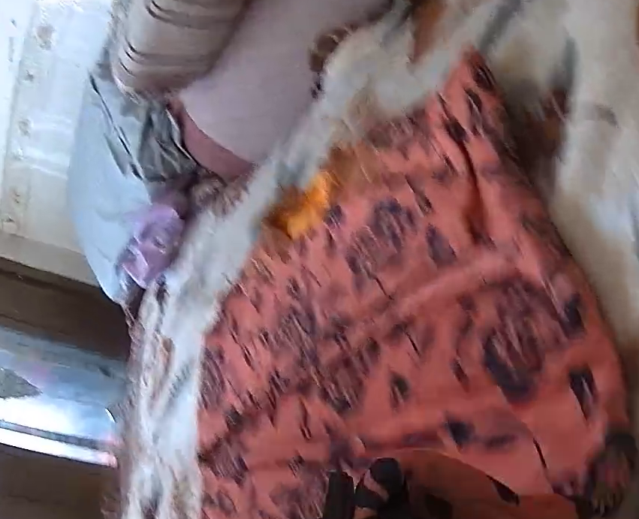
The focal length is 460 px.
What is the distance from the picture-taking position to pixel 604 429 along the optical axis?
0.16 meters

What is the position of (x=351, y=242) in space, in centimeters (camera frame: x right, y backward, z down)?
(2.6, -38.7, -1.5)

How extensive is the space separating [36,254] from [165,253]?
0.85 metres

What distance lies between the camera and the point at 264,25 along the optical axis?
0.60 meters

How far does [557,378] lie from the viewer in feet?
0.60

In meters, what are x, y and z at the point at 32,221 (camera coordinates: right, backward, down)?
(-0.955, -1.336, -0.178)

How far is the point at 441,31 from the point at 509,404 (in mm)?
386

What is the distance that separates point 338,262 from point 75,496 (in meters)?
1.19

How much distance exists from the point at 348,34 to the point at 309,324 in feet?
1.29

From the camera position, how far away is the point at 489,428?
8.18 inches

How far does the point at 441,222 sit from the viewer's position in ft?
0.99

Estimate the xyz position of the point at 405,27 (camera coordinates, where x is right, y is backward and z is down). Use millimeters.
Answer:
(92, -492, -280)

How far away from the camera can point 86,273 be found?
146.7 centimetres

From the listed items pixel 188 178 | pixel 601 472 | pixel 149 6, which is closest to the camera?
pixel 601 472

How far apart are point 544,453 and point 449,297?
0.393 ft

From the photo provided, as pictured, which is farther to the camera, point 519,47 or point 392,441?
point 519,47

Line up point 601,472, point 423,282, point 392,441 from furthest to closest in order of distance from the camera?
point 423,282 > point 392,441 > point 601,472

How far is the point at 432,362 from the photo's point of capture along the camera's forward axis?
270 millimetres

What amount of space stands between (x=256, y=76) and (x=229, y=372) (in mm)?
439

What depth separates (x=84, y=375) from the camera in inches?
52.07

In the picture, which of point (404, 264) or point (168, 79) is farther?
point (168, 79)

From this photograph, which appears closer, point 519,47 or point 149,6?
point 519,47

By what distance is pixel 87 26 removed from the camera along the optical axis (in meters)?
0.84
